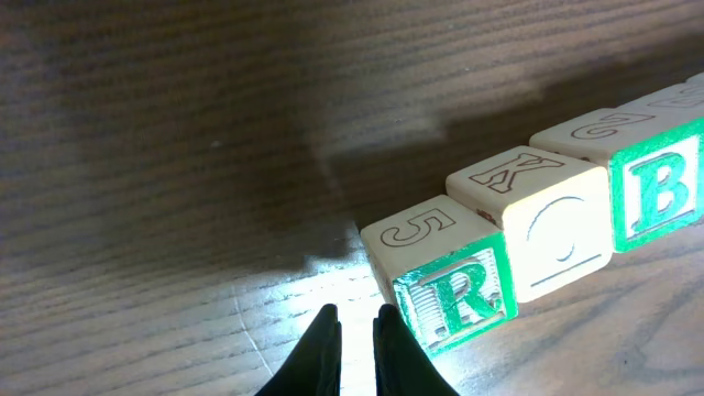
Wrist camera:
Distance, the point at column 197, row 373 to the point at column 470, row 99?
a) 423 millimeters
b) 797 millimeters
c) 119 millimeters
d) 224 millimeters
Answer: c
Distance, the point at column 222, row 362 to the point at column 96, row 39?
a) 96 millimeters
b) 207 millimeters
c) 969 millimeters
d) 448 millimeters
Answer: a
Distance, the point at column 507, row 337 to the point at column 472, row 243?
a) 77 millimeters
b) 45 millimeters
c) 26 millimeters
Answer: a
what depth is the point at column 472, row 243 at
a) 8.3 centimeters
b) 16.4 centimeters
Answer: a
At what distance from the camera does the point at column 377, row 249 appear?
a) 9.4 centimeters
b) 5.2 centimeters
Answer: a
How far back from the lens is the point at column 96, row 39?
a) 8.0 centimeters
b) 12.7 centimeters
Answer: a
